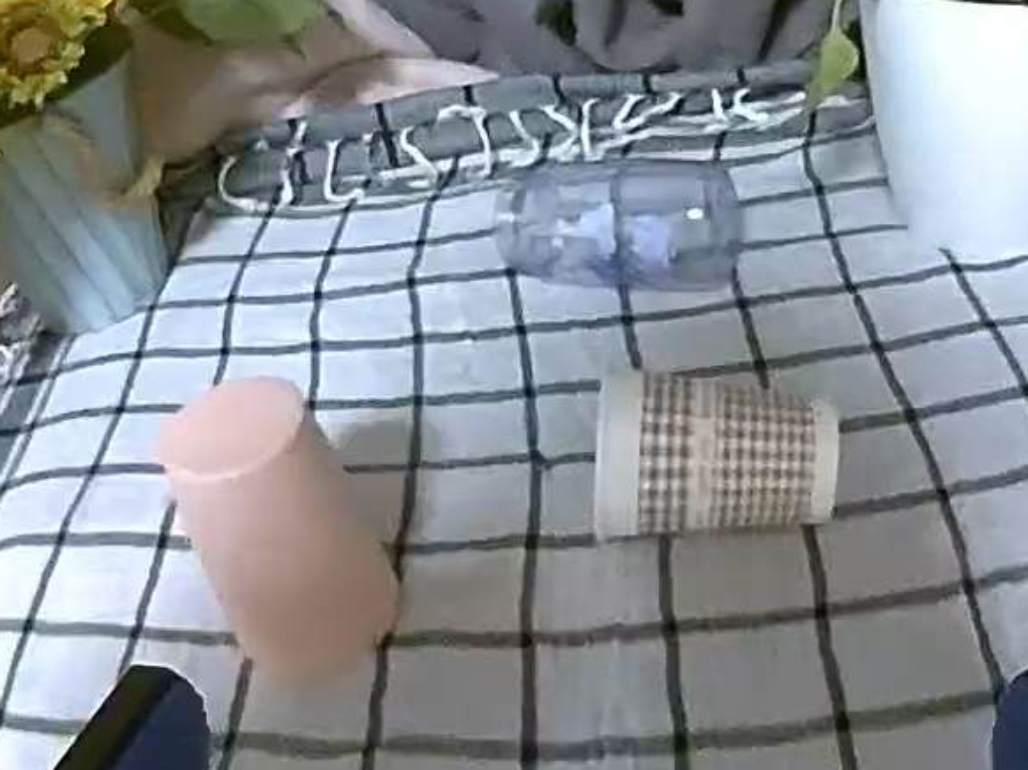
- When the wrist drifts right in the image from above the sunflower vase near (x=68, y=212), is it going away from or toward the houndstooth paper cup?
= toward
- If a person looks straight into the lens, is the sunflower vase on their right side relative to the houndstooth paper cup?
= yes
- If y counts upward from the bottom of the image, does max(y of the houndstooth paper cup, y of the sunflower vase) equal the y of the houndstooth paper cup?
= no
